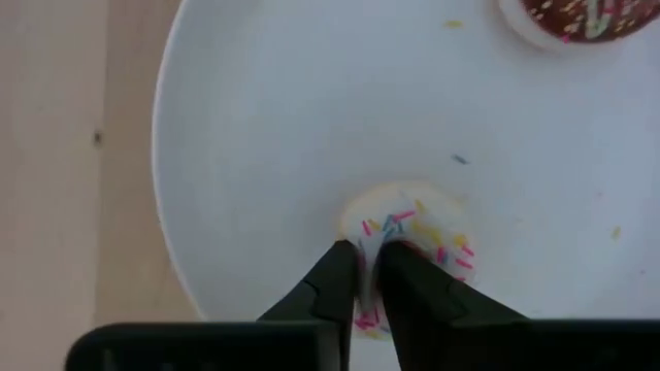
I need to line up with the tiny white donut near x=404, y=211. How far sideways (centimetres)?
right: 1.4 cm

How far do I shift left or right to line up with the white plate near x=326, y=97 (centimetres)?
left: 1.2 cm

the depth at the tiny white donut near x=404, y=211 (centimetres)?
approximately 11.0 cm

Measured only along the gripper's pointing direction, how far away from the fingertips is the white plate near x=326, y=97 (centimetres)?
approximately 1.7 cm

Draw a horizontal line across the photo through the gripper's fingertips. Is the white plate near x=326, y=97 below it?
no

